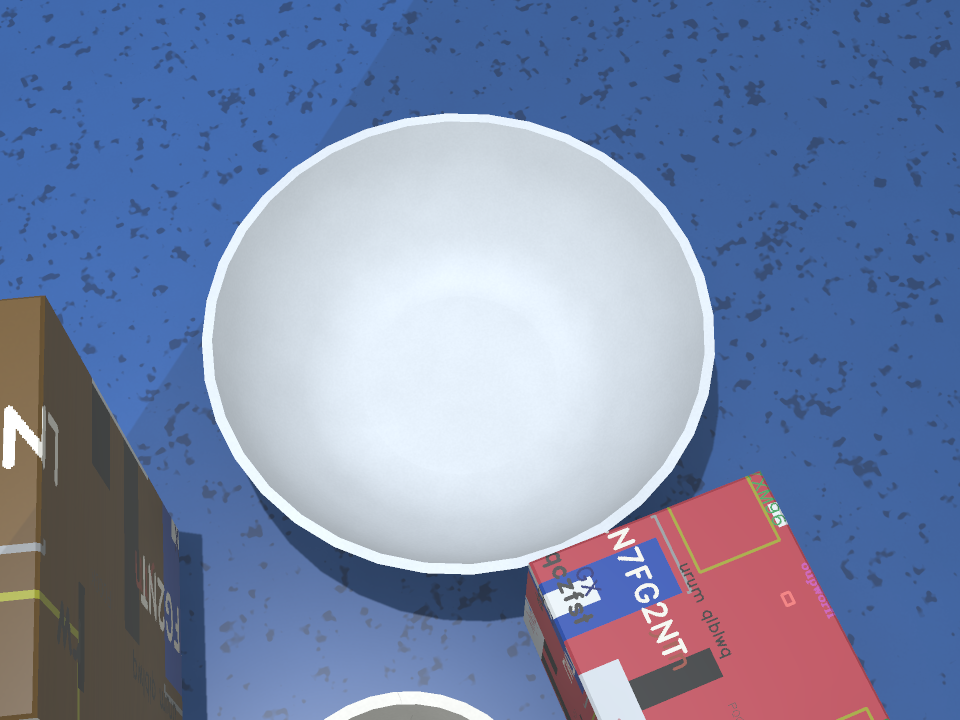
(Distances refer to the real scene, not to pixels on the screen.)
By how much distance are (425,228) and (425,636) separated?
0.133 m

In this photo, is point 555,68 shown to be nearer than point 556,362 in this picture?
No

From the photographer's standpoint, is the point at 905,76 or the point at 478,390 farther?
the point at 905,76

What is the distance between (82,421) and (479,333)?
0.171 m

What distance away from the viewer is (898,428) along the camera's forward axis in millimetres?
479

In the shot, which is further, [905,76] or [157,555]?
[905,76]

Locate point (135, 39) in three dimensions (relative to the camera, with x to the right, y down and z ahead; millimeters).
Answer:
(-124, -115, 543)

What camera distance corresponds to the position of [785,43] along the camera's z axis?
54.2 cm

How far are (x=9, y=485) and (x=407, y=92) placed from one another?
268 millimetres

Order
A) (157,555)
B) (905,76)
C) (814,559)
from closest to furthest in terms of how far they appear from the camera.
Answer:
(157,555), (814,559), (905,76)

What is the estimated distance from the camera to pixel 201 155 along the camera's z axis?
522 millimetres

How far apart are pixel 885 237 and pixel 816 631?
0.169m

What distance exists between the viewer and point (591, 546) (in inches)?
15.82

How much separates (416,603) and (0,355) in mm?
178

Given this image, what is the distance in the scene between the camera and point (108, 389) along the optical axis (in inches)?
19.09

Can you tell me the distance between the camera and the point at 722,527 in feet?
1.326

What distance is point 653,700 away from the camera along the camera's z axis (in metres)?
0.385

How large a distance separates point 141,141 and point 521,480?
0.182 m

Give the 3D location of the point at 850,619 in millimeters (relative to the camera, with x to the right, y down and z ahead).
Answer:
(111, 78, 453)

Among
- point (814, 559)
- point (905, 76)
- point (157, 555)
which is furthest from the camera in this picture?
point (905, 76)

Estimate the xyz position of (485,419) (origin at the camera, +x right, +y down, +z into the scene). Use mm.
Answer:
(2, 19, 476)

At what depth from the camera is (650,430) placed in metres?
0.452

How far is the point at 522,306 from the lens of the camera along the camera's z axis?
0.493m
